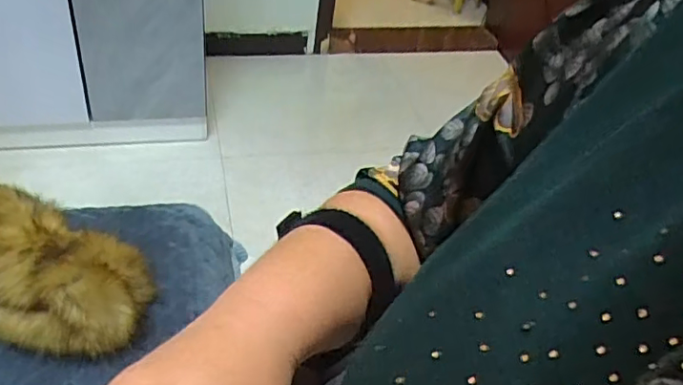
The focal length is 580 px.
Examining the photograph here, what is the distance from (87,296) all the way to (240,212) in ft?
3.251

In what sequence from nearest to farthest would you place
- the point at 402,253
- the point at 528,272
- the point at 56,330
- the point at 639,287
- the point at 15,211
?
1. the point at 639,287
2. the point at 528,272
3. the point at 402,253
4. the point at 56,330
5. the point at 15,211

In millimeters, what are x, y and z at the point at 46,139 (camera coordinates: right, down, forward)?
(-1004, -181, 1885)

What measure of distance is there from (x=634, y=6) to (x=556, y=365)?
0.528 feet

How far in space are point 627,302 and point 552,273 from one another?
0.97 inches

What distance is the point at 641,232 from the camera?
0.569 feet

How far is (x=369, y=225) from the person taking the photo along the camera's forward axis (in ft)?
1.115

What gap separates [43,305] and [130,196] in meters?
1.233

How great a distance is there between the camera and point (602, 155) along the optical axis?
19.9 cm

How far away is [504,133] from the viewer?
11.39 inches

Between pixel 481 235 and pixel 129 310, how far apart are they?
65.2 centimetres

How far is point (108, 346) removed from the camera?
0.753m

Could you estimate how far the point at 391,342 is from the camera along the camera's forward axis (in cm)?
19.8

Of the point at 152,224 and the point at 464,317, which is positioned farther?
the point at 152,224

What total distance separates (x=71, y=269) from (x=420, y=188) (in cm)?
56.3

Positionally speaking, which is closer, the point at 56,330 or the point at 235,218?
the point at 56,330

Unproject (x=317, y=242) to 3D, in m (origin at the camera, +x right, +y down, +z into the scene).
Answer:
(-0.014, 0.027, 0.314)

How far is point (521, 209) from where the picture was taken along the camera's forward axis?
0.208 meters

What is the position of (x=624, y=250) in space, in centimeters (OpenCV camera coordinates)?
(7.9, 1.6, 17.3)

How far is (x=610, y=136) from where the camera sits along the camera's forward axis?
0.667 feet

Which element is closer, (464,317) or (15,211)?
(464,317)

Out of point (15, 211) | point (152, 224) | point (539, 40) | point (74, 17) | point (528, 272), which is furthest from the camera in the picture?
point (74, 17)

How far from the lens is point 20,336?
28.64 inches
